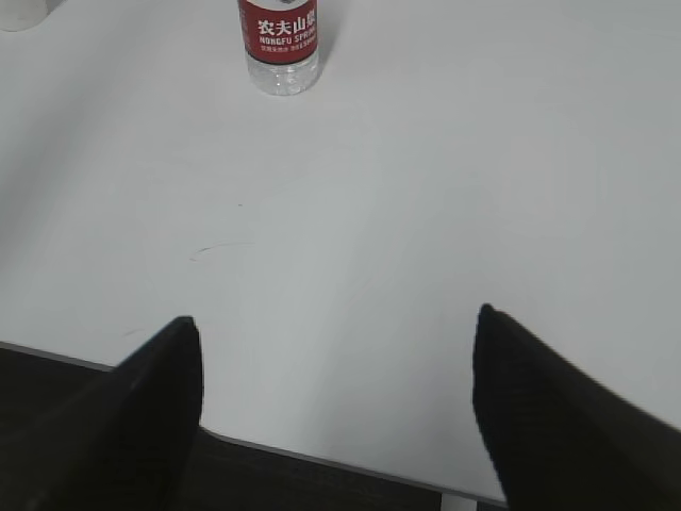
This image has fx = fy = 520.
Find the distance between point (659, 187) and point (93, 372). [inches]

17.1 inches.

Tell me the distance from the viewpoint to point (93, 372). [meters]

0.325 meters.

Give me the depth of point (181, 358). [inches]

4.1 inches.

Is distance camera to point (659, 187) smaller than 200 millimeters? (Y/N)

N.

